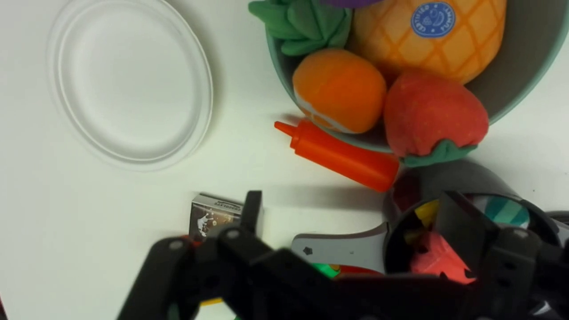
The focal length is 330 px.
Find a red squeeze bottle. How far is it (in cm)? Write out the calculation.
Position in the image: (346, 156)
Edge pixels: (275, 123), (396, 178)
Size in the image = √((396 - 275)² + (178 - 123)²) = 133 px
Physical size ≈ 11.6 cm
Depth = focal length · physical size / size in the image = 330 · 11.6 / 133 = 28.8 cm
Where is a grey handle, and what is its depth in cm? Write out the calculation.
Position in the image: (342, 249)
Edge pixels: (292, 241), (383, 247)
Size in the image = √((383 - 292)² + (247 - 241)²) = 91 px
Physical size ≈ 7.2 cm
Depth = focal length · physical size / size in the image = 330 · 7.2 / 91 = 26.1 cm
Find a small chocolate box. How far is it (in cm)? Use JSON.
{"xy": [209, 220], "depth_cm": 34.3}
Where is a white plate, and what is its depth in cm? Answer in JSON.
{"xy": [129, 80], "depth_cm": 32.8}
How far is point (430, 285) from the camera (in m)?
0.093
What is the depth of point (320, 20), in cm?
20.0
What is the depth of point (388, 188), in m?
0.280
